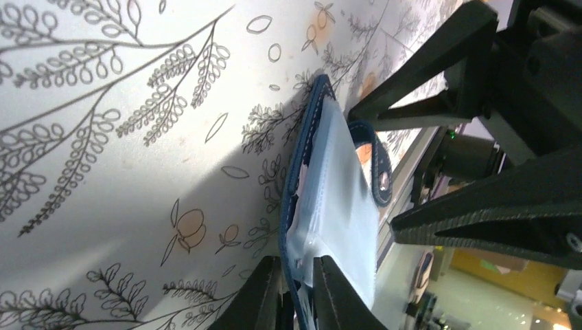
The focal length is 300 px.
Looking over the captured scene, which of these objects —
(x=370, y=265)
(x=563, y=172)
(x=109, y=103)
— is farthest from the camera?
(x=370, y=265)

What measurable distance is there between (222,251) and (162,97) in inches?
2.28

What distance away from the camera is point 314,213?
94 mm

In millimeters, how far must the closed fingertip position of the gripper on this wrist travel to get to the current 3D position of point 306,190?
26

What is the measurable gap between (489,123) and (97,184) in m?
0.186

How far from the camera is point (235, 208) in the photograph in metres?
0.104

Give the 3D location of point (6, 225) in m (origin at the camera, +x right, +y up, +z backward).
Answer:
(-0.051, -0.011, -0.053)

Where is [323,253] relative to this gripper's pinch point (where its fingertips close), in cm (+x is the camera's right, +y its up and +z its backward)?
(0.8, 0.6, -0.1)

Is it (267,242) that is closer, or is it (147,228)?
(147,228)

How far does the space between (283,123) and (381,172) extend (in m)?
0.070

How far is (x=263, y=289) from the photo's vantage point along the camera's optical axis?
69mm

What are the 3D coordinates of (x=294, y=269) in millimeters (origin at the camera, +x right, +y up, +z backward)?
(1, -31, -88)

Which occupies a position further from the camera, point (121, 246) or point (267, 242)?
point (267, 242)

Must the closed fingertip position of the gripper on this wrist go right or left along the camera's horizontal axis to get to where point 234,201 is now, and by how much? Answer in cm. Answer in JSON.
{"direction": "left", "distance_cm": 2.2}

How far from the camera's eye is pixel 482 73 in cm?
14.7

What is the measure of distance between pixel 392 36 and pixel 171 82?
155mm

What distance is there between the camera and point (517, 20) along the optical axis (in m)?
0.138

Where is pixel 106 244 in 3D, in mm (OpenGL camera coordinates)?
(-44, -19, -69)

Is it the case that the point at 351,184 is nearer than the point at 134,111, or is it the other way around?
the point at 134,111

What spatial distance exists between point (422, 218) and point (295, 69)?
0.073m

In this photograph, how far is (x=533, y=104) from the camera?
135 mm

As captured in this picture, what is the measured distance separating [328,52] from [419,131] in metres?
0.242

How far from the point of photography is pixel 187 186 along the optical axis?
84 millimetres

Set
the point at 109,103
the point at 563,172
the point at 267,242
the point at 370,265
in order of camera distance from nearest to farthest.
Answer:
the point at 109,103
the point at 563,172
the point at 267,242
the point at 370,265

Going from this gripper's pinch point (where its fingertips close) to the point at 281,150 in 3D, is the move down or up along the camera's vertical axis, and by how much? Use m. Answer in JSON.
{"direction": "up", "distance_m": 0.040}

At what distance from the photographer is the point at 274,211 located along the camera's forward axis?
0.410 feet

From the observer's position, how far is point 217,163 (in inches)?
3.57
